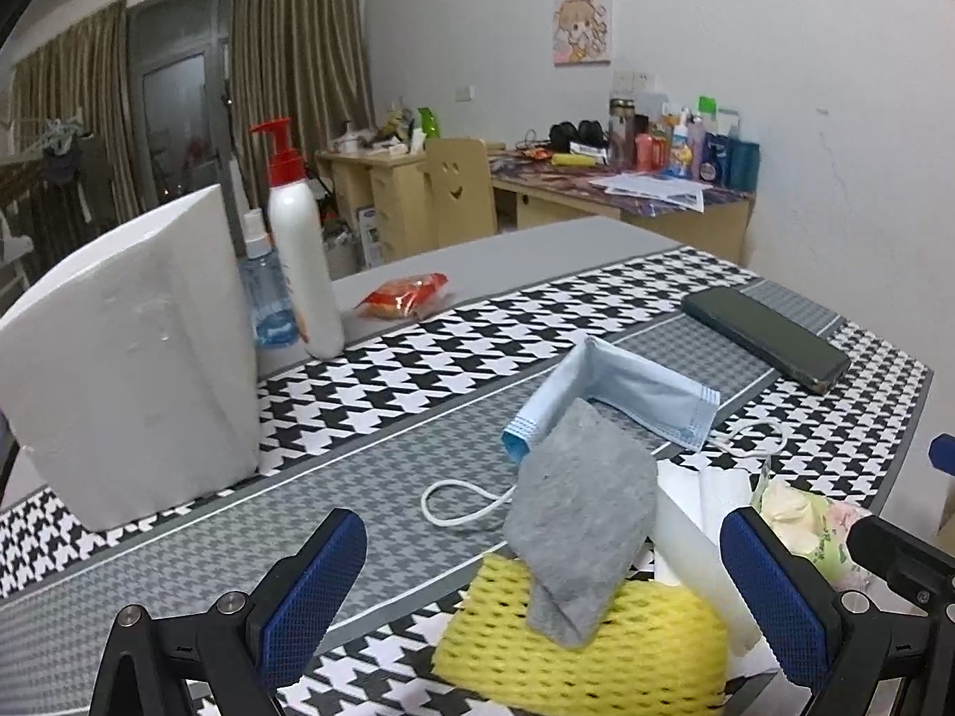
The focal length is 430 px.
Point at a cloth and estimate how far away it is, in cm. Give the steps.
Location: (579, 521)
Edge pixels: (515, 491), (634, 557)
Size in the image = sqrt((634 - 515)**2 + (557 - 491)**2) = 136 px
Real size ~ 5.7 cm
Depth = focal length * real size / size in the image = 430 * 5.7 / 136 = 18.0 cm
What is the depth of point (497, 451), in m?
0.247
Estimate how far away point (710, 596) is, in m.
0.155
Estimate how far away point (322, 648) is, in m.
0.145
